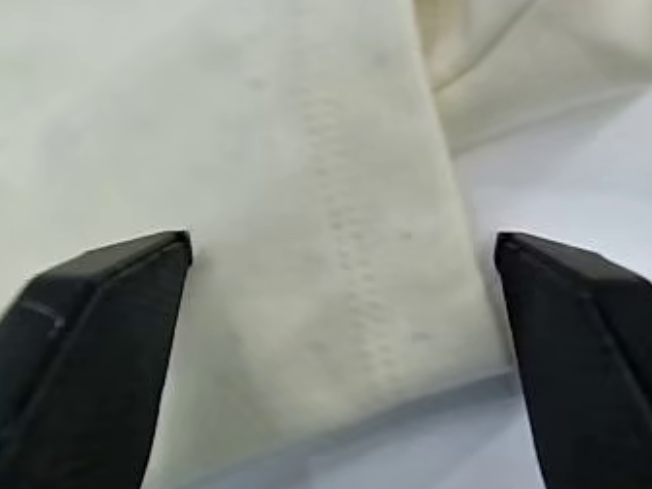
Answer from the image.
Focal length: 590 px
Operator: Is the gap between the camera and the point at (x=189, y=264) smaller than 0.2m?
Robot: yes
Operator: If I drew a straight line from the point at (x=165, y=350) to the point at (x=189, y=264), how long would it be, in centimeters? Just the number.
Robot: 1.4
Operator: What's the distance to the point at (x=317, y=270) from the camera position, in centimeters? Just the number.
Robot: 9.5
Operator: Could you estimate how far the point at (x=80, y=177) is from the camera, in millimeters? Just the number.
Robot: 116
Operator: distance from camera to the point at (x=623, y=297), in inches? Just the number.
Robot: 2.6
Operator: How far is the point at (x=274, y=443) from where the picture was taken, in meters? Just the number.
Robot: 0.100
